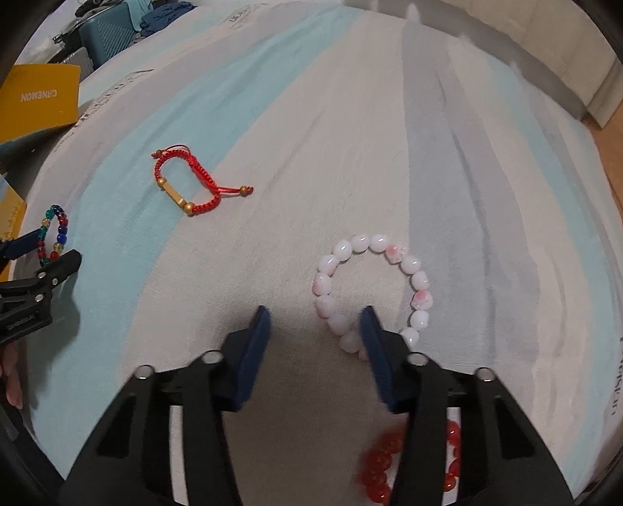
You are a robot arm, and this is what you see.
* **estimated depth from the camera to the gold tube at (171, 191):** 14.1 centimeters
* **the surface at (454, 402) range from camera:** 6.1 centimeters
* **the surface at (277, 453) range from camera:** 9.4 centimeters
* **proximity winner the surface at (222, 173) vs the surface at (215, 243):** The surface at (215, 243)
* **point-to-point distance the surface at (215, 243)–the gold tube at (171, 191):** 5.4 centimeters
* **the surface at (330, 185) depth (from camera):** 16.8 centimeters
